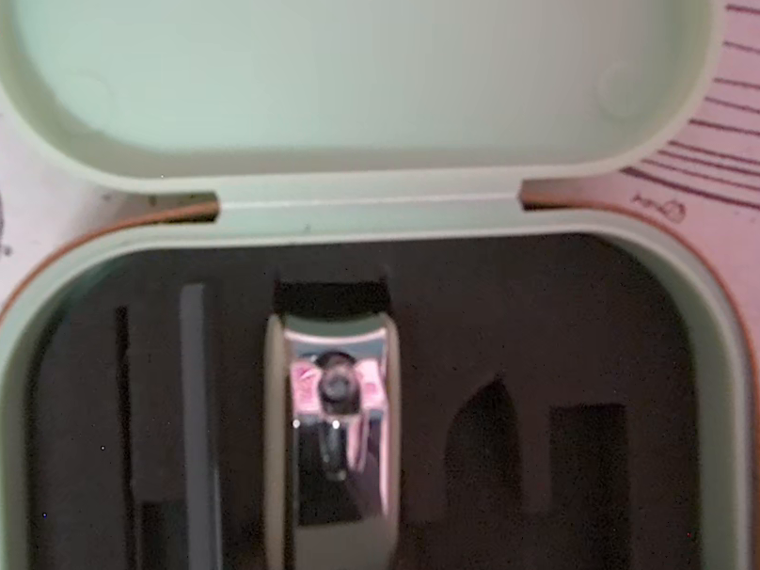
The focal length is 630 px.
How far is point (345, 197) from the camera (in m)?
0.086
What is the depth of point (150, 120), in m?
0.088
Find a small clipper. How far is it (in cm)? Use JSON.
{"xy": [332, 361], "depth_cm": 8.2}
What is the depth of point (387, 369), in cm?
8.2
